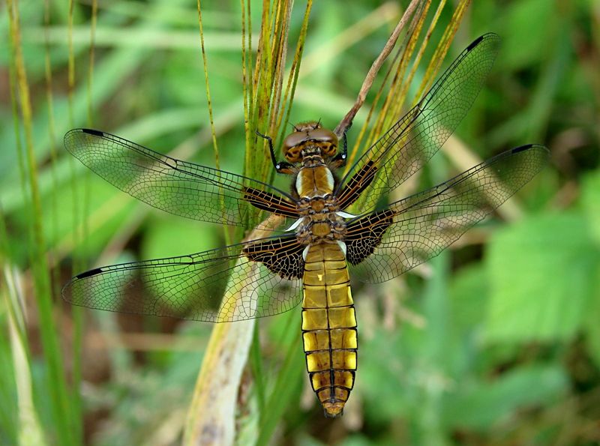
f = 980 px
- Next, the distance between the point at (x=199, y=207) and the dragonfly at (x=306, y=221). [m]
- Best guess: 0.017 m.
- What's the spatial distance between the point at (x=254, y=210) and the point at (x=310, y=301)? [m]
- ~0.018 m
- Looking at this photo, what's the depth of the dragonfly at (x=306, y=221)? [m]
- Roughly 0.147 m.
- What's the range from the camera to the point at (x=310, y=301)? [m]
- Roughly 0.141 m from the viewpoint.
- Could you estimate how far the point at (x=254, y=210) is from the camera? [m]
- Around 0.131 m.
